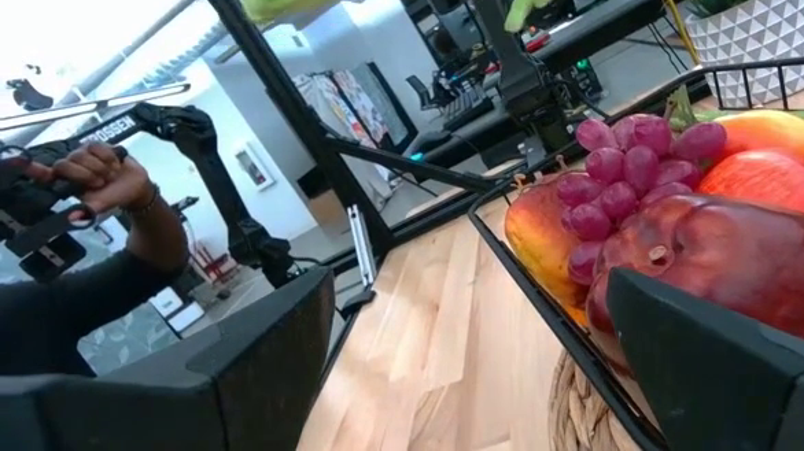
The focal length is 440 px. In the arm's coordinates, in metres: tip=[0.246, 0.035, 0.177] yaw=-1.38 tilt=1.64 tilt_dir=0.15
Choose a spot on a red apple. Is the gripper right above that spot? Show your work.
Red apple: pixel (769, 252)
Spot straight below the gripper: below the picture
Offset right in the picture ≈ 0.062 m
Offset up in the picture ≈ -0.007 m, after correcting for the viewing angle (in raw pixels, the point is above the landing spot)
Picture right, in the arm's axes = (cos(yaw), sin(yaw)) = (cos(-1.38), sin(-1.38)) = (0.190, -0.982)
Picture up, in the arm's axes = (-sin(yaw), cos(yaw)) = (0.982, 0.190)
Move = offset right × picture right + offset up × picture up = 0.062 × (0.190, -0.982) + (-0.007) × (0.982, 0.190) = (0.005, -0.062) m
Target = tip + move = (0.246, 0.035) + (0.005, -0.062) = (0.251, -0.027) m
Length of the move = √(0.005² + (-0.062)²) = 0.062 m
Lined up (within 0.02 m)? 0.062 ≥ 0.02, so no
